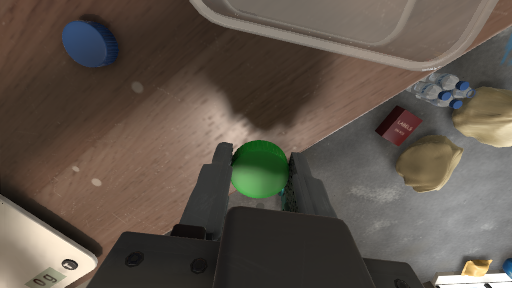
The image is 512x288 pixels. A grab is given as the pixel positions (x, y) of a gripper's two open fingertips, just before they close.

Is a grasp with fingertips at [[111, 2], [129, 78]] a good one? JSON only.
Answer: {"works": false, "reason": "slips"}

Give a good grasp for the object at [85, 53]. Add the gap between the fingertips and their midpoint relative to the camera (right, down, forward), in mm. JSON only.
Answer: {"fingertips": [[82, 3], [107, 79]], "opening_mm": 54, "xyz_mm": [-126, -78, 171]}

